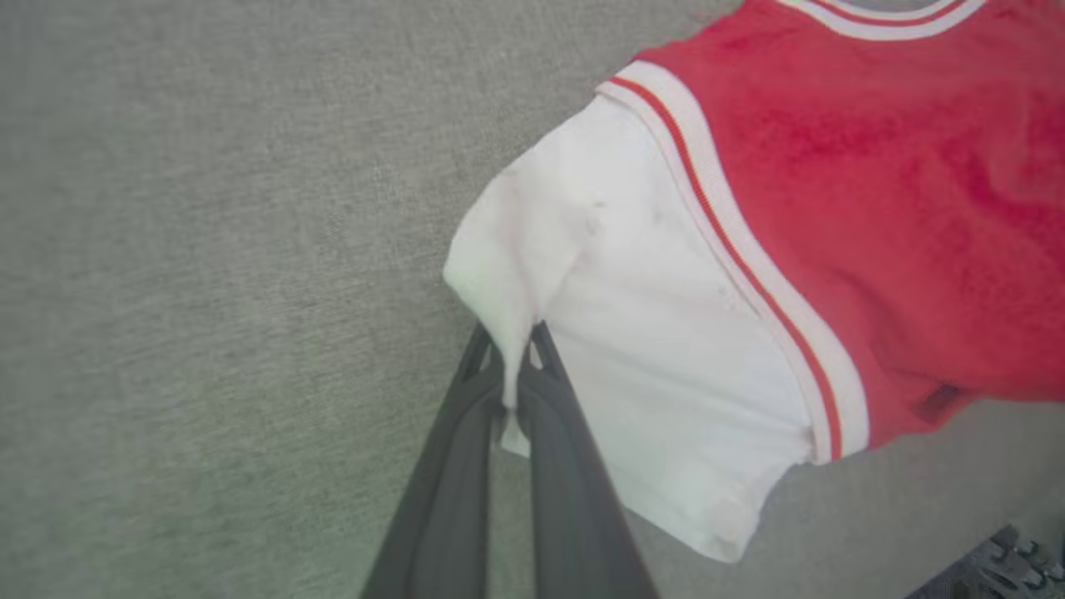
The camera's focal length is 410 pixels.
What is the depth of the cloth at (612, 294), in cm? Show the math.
True size ≈ 13.3 cm
Opposite edges: (516, 161), (763, 503)
Size in the image = sqrt((763 - 516)^2 + (503 - 161)^2) = 422 px
Distance from the camera = focal length * true size / size in the image = 410 * 13.3 / 422 = 12.9 cm
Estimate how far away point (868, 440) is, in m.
0.13
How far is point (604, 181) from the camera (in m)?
0.13
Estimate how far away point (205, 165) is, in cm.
12.3
